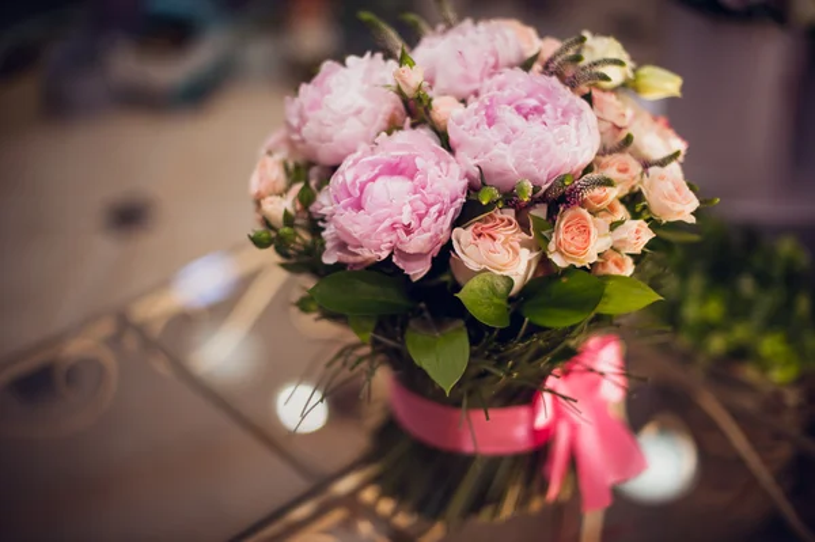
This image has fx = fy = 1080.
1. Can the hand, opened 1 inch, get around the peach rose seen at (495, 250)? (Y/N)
N
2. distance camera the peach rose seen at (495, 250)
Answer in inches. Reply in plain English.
Measured from the camera, the peach rose seen at (495, 250) is 25.9 inches away.
